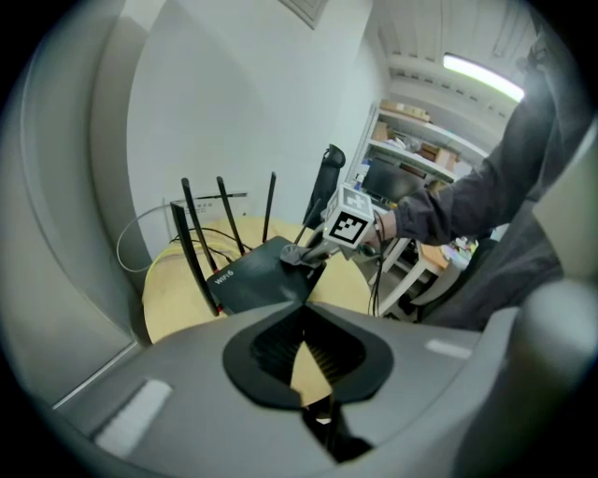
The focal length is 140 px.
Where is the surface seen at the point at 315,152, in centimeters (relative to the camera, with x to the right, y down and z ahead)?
(8.7, -50.0, 75.4)

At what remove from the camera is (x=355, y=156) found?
5.501ft

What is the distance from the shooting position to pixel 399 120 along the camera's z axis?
1270 millimetres

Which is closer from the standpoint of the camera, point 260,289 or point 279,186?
point 260,289

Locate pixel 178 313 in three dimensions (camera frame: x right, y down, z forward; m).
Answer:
(-0.227, 0.142, 0.196)

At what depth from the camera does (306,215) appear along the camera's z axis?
3.424ft

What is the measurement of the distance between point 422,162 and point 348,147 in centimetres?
90.7

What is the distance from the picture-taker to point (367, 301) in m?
0.350

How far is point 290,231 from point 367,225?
1.201ft

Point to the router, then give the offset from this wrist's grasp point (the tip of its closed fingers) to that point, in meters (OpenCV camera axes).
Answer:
(253, 275), offset (-0.104, 0.025, 0.165)

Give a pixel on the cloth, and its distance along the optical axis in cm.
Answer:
(291, 255), 33.0 cm

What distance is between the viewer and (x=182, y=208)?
119mm

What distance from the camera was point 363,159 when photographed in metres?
1.678

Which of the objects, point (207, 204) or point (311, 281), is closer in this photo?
point (311, 281)

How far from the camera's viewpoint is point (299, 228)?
59.4 centimetres

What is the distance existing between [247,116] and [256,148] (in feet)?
0.417

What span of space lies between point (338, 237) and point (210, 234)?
389 millimetres

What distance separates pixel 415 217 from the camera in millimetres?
210
